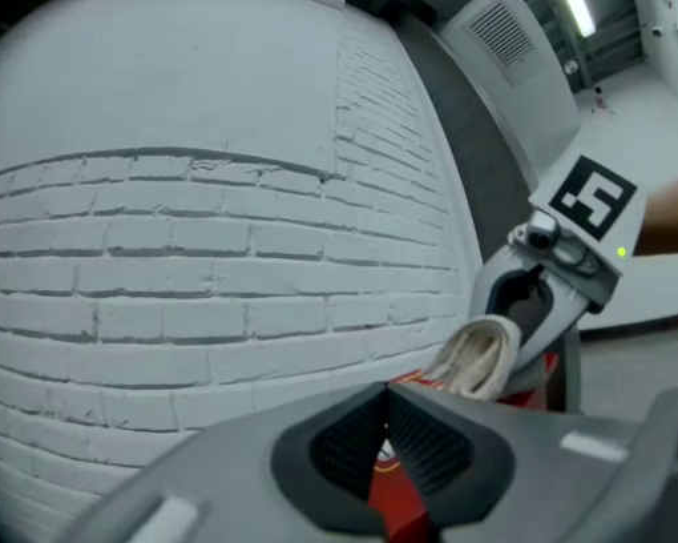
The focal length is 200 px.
Of the two, the surface at (495, 269) and the cloth at (481, 358), the farther is the surface at (495, 269).
The surface at (351, 167) has a depth from the camera of 43.9 cm.
Checking the surface at (255, 171) against the surface at (517, 179), the farther from the camera turns out to be the surface at (517, 179).
